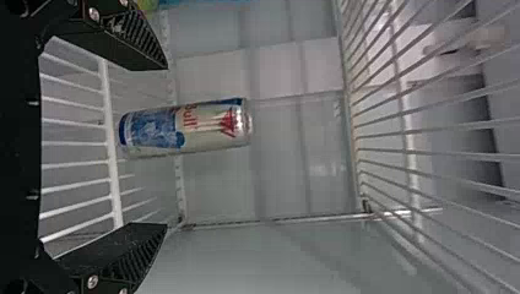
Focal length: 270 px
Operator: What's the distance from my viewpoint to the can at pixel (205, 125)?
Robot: approximately 260 millimeters
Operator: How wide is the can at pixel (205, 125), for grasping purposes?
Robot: approximately 47 millimeters
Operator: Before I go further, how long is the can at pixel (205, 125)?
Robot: approximately 135 millimeters
